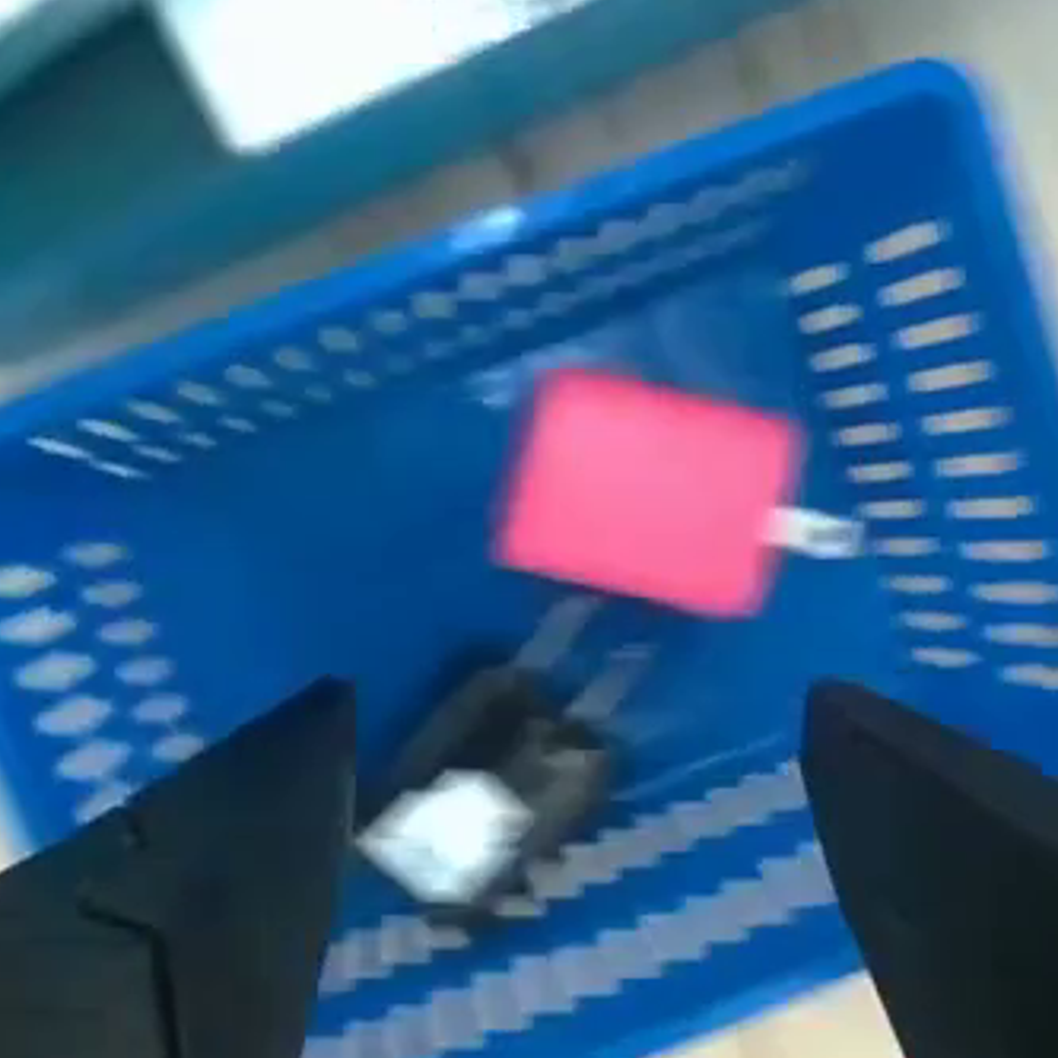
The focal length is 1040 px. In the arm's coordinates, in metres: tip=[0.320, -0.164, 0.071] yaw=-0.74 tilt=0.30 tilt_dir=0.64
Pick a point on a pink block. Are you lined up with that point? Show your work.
Pink block: pixel (656, 468)
Where the gripper would land: (517, 614)
Gap right in the picture ≈ 0.019 m
Gap up in the picture ≈ 0.027 m
Picture right, in the arm's axes = (cos(yaw), sin(yaw)) = (cos(-0.74), sin(-0.74)) = (0.738, -0.674)
Picture up, in the arm's axes = (-sin(yaw), cos(yaw)) = (0.674, 0.738)
Move = gap right × picture right + gap up × picture up = 0.019 × (0.738, -0.674) + 0.027 × (0.674, 0.738) = (0.032, 0.007) m
Target = tip + move = (0.320, -0.164) + (0.032, 0.007) = (0.352, -0.157) m
Length of the move = √(0.032² + 0.007²) = 0.033 m
Lined up (within 0.02 m)? 0.033 ≥ 0.02, so no
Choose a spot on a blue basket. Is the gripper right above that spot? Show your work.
Blue basket: pixel (189, 532)
Where the gripper would land: (517, 614)
Gap right in the picture ≈ -0.059 m
Gap up in the picture ≈ 0.015 m
Picture right, in the arm's axes = (cos(yaw), sin(yaw)) = (cos(-0.74), sin(-0.74)) = (0.738, -0.674)
Picture up, in the arm's axes = (-sin(yaw), cos(yaw)) = (0.674, 0.738)
Move = gap right × picture right + gap up × picture up = -0.059 × (0.738, -0.674) + 0.015 × (0.674, 0.738) = (-0.033, 0.051) m
Target = tip + move = (0.320, -0.164) + (-0.033, 0.051) = (0.287, -0.113) m
Length of the move = √((-0.033)² + 0.051²) = 0.061 m
Lined up (within 0.02 m)? 0.061 ≥ 0.02, so no
